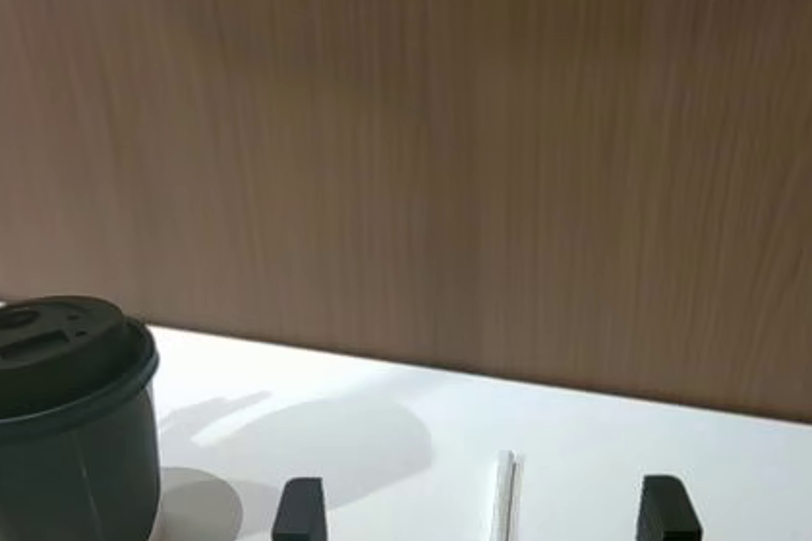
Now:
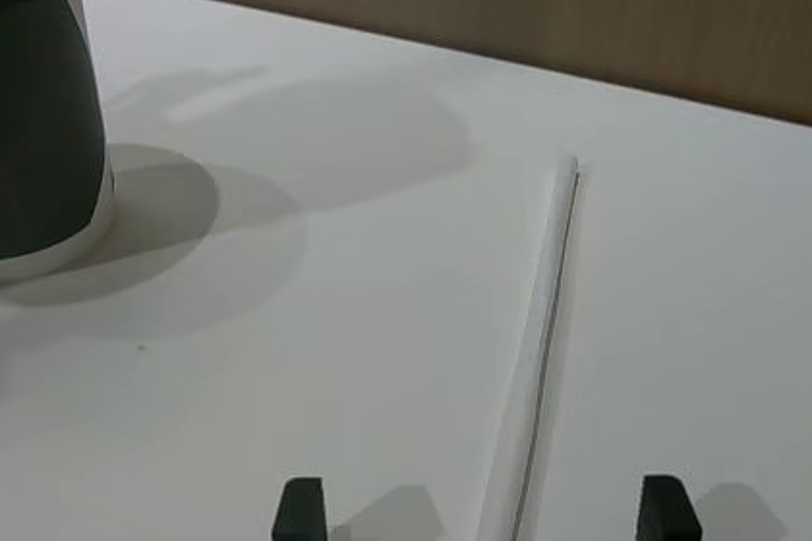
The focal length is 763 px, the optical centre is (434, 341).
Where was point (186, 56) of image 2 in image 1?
[205, 388]
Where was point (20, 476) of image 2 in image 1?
out of view
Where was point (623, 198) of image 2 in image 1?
[550, 479]
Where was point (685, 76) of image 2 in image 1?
[589, 375]
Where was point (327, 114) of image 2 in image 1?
[319, 429]
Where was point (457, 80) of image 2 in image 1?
[417, 391]
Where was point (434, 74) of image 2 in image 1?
[399, 388]
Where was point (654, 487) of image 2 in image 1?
on the gripper
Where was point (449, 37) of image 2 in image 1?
[409, 356]
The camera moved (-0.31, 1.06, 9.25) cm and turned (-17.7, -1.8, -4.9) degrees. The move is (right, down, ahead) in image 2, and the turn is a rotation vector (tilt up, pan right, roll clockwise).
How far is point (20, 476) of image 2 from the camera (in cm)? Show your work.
Same point in image 1: out of view, so can't triangulate
Depth ~ 19.6 cm
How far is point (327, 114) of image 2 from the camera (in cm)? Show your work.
Same point in image 1: (319, 429)
Lens distortion: small
Corrected for the turn = (319, 429) rotated by (17.7, 1.8, 4.9) degrees = (345, 182)
Shift in y = 182 - 114 = 68 px
Pixels from centre = 182 - 341 = -159 px
Depth = (focal length * move down - pixels from centre * move ahead) / shift = (763 * 1.06 - (-159) * 9.25) / 68 = (808.78 - (-1470.75)) / 68 = 2279.53 / 68 = 33.5 cm
